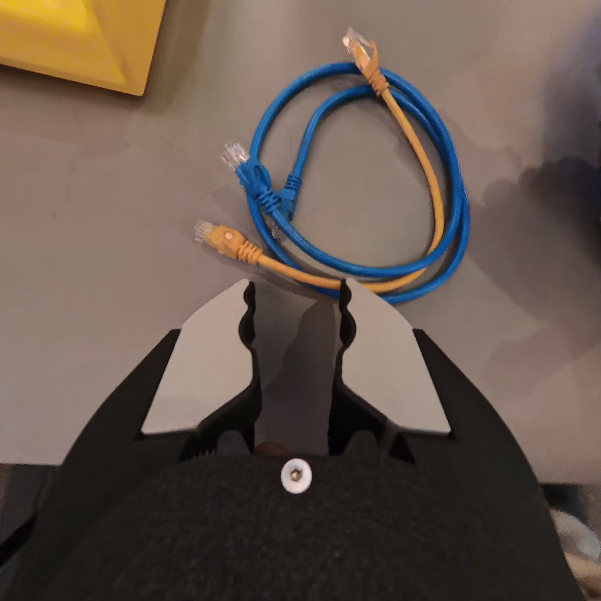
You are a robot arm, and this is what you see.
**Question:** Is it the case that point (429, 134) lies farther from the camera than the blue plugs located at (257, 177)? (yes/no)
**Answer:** Yes.

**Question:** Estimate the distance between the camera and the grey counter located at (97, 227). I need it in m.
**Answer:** 0.143

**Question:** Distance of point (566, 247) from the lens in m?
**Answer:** 0.195

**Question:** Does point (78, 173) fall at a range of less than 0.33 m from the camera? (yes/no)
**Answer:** Yes.

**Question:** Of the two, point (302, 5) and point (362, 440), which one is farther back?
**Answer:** point (302, 5)

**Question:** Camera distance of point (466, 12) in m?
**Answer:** 0.209

